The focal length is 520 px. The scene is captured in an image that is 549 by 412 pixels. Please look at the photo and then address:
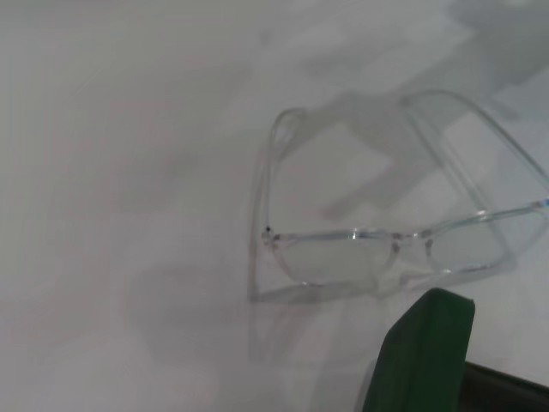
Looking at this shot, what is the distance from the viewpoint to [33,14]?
19.88 inches

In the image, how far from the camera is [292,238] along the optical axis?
0.310 metres

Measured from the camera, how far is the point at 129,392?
0.882 ft

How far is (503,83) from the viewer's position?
360mm

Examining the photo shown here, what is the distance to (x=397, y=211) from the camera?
31.0 cm

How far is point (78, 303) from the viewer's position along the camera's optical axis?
304mm

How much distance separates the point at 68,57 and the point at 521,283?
1.281 feet

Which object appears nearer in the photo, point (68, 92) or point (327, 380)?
point (327, 380)

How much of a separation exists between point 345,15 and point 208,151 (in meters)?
0.174

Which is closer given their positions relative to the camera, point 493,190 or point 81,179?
point 493,190

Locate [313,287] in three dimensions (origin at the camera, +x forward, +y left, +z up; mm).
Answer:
(288, -25, -43)

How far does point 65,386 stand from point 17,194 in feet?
0.495

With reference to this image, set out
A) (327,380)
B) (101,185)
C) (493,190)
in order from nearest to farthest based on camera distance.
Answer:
1. (327,380)
2. (493,190)
3. (101,185)

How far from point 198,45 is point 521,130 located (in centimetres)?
25.7

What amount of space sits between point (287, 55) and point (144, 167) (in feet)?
0.480

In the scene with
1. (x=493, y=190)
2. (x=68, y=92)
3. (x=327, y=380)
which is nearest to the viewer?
(x=327, y=380)

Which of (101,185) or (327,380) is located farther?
(101,185)

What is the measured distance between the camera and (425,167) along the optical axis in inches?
12.86

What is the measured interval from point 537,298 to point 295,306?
0.123 m

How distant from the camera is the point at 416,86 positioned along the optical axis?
0.371 meters

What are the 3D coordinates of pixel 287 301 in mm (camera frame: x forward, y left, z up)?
(286, -10, -51)

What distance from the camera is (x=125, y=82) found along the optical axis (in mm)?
421

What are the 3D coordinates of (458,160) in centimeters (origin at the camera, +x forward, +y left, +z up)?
(32.6, -11.8, 3.0)
